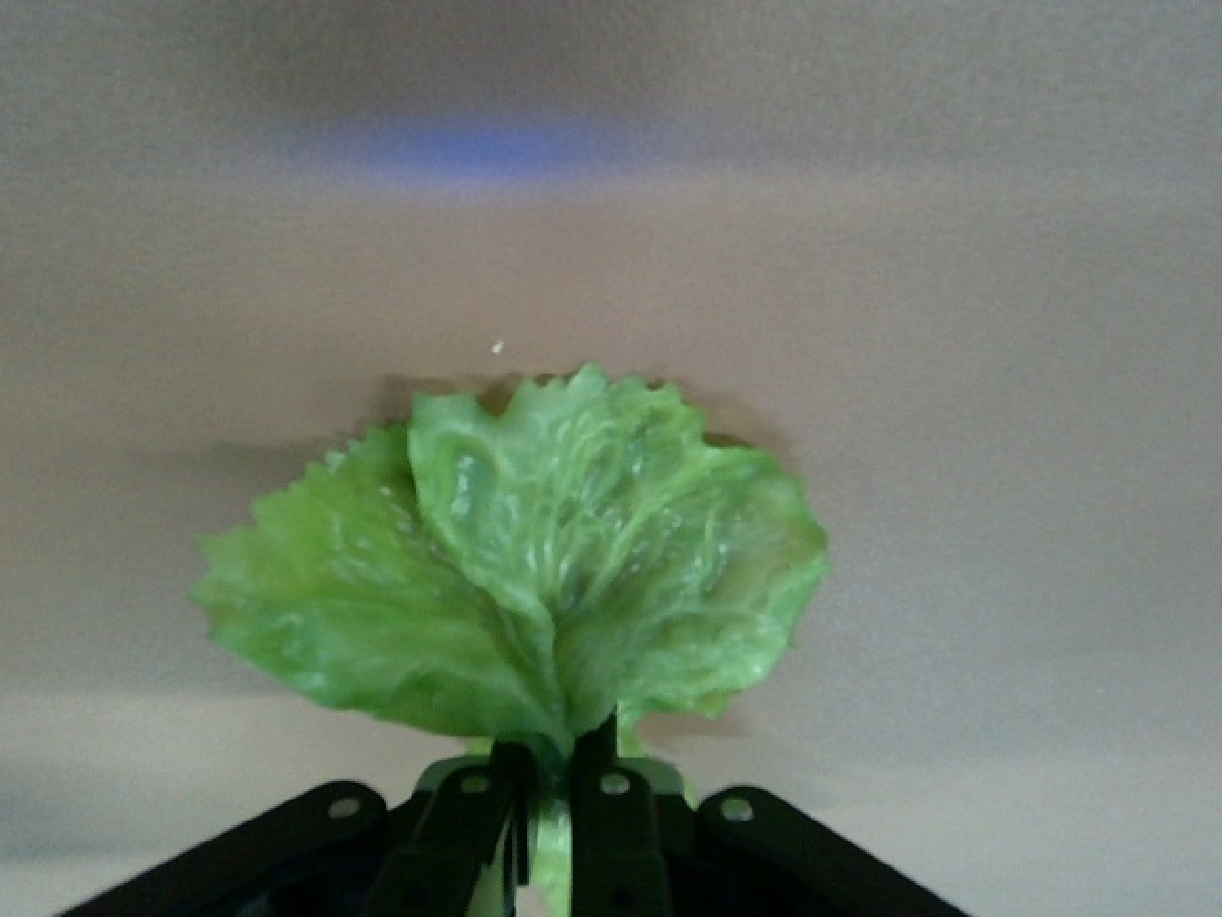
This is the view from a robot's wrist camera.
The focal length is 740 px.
How wide do my fingers need to spread to hold the lettuce leaf (centimeters)? 6.3 cm.
how long the lettuce leaf is (centimeters)? 9.4 cm.
How far away from the viewer does the lettuce leaf sit (centimeters)? 12.2 cm.
